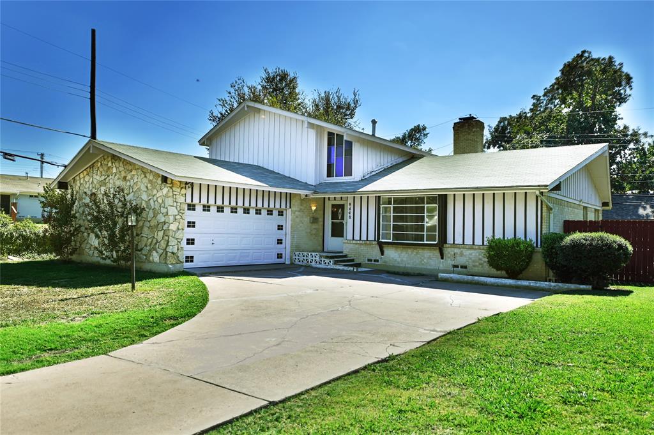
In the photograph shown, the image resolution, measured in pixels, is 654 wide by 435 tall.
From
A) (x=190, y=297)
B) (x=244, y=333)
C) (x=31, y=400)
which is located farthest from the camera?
(x=190, y=297)

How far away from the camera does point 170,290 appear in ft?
33.6

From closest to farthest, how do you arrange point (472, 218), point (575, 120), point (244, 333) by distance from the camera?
1. point (244, 333)
2. point (472, 218)
3. point (575, 120)

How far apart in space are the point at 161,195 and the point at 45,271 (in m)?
4.51

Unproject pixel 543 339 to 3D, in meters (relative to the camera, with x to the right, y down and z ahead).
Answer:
(3.04, 1.71, 6.18)

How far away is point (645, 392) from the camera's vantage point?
14.0 ft

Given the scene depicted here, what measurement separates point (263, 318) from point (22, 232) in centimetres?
1692

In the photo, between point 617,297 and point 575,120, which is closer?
point 617,297

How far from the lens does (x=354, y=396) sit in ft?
13.8

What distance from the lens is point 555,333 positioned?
6.46 meters

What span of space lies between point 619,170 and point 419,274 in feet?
107

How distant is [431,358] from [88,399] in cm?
374

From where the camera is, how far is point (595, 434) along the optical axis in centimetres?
343

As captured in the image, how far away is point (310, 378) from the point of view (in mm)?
4723

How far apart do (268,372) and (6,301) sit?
23.7 ft

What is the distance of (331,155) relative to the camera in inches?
782

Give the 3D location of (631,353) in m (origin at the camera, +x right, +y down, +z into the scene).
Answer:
(3.80, 1.70, 5.49)

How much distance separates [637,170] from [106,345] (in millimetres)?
43739

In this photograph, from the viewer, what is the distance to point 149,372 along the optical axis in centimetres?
491

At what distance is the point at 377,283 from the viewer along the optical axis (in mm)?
12602

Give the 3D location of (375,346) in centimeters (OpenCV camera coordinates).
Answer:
(66, 176, 599)

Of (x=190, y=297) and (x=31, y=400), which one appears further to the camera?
(x=190, y=297)

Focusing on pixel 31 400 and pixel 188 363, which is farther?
pixel 188 363
